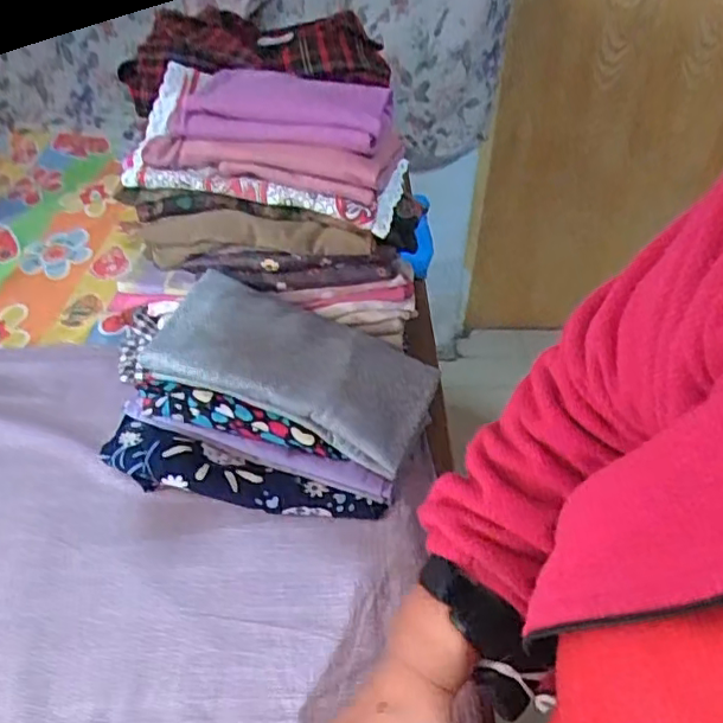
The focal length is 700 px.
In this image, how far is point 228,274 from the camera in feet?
2.78

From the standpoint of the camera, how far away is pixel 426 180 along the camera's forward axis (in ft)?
5.25

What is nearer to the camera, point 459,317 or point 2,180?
point 2,180

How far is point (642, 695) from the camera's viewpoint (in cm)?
23.6

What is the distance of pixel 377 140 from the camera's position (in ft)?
2.62

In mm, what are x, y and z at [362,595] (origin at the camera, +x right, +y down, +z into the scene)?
(1, 215, 642)

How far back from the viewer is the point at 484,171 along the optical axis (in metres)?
1.55

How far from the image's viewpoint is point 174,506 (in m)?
0.71

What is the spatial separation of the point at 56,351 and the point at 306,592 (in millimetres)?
514

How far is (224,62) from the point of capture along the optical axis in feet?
3.38

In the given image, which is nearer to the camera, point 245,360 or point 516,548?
point 516,548

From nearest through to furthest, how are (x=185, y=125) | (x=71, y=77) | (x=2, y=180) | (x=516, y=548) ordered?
(x=516, y=548), (x=185, y=125), (x=2, y=180), (x=71, y=77)

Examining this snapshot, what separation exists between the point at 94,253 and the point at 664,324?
103.6 centimetres

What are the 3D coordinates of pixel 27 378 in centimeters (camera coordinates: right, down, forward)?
(-42.4, 2.2, 88.7)

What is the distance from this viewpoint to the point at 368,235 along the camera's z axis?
0.79m

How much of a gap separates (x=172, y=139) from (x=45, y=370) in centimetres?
33.9

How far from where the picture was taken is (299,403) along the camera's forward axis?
2.348 ft

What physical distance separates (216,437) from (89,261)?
517mm

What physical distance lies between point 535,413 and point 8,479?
59.8 centimetres

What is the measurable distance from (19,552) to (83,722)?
198 millimetres

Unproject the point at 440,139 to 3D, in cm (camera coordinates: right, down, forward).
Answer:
(17.2, -48.5, 152.0)

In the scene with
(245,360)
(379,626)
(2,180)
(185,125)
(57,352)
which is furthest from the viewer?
(2,180)

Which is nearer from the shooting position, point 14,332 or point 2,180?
point 14,332
